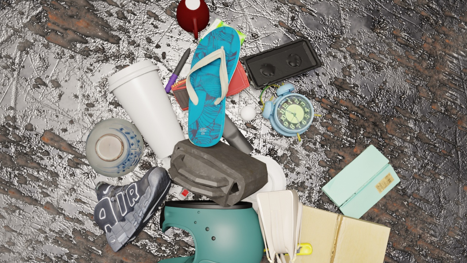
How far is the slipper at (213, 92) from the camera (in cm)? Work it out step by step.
Opposite edges: (224, 26), (198, 146)
True span across the view ≈ 27.9 cm
Apparent span = √((224 − 198)² + (146 − 26)²) = 123 px
Focal length ≈ 330 px
Depth = focal length × true span ÷ apparent span = 330 × 27.9 ÷ 123 = 74.9 cm
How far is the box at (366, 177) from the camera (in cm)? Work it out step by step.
Opposite edges: (336, 205), (388, 160)
True span across the view ≈ 18.6 cm
Apparent span = √((388 − 336)² + (205 − 160)²) = 69 px
Depth = focal length × true span ÷ apparent span = 330 × 18.6 ÷ 69 = 89.0 cm
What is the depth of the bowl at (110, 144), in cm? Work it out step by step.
Opposite edges: (114, 117), (114, 177)
True span across the view ≈ 14.7 cm
Apparent span = 177 − 117 = 60 px
Depth = focal length × true span ÷ apparent span = 330 × 14.7 ÷ 60 = 80.8 cm
